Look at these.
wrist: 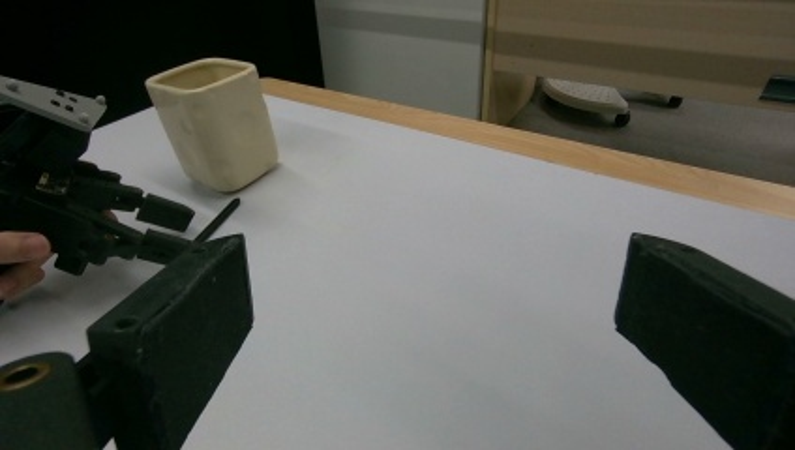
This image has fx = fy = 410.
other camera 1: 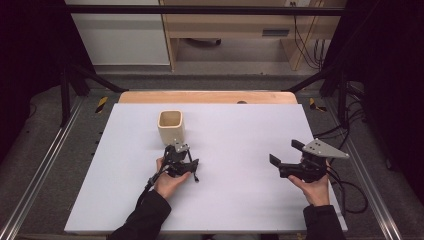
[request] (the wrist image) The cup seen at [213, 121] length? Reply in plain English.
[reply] Maybe 0.14 metres.
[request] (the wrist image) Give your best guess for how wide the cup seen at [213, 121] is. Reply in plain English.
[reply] Just about 0.09 metres.
